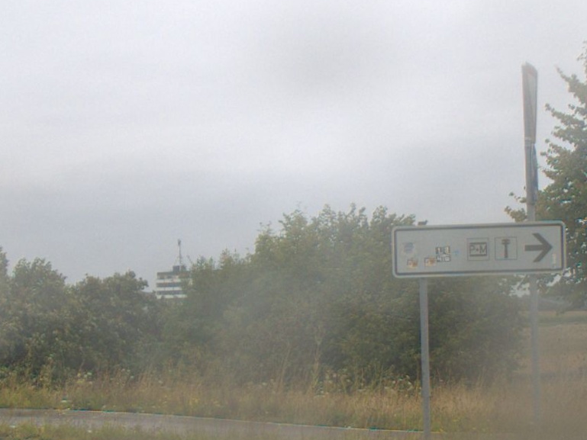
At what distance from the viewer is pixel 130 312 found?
85.5 feet

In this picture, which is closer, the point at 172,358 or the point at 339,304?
the point at 339,304

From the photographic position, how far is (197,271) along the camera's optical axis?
25.5 m

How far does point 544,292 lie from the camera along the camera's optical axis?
63.6ft

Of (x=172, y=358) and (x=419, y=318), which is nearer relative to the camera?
(x=419, y=318)

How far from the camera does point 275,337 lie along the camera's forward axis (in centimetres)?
2247

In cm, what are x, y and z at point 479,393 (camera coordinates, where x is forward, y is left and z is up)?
(1870, -283, -251)

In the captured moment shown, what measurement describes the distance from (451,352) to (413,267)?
10197 mm

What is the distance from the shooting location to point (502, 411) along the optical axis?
16.8 metres

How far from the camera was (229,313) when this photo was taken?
81.0ft

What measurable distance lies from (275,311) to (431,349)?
383 cm

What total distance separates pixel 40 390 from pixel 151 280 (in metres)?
7.26

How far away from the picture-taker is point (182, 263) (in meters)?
25.5

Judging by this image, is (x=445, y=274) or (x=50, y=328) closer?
(x=445, y=274)

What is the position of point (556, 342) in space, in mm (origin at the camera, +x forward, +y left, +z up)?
(25523, -5420, -2428)

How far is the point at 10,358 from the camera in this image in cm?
2441

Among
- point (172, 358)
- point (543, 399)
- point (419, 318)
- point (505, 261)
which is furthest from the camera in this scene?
point (172, 358)

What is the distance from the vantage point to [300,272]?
25.8 meters

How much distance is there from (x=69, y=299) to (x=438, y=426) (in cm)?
1205

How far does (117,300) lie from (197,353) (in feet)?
10.8

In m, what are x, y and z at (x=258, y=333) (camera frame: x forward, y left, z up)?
(23.71, 0.67, -2.10)

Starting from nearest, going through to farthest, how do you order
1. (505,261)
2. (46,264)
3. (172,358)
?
1. (505,261)
2. (172,358)
3. (46,264)

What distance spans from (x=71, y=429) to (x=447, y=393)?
254 inches
